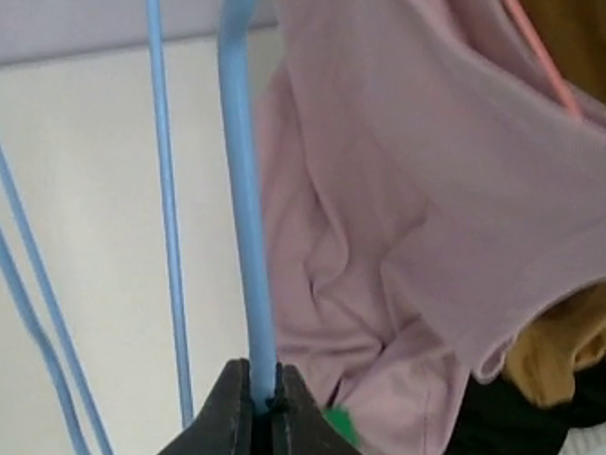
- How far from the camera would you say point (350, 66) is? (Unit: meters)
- 0.495 meters
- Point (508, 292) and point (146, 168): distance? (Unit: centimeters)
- 32.9 centimeters
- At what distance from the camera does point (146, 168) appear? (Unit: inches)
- 23.5 inches
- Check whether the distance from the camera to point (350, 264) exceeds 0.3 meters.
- yes
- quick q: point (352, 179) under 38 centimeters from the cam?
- no
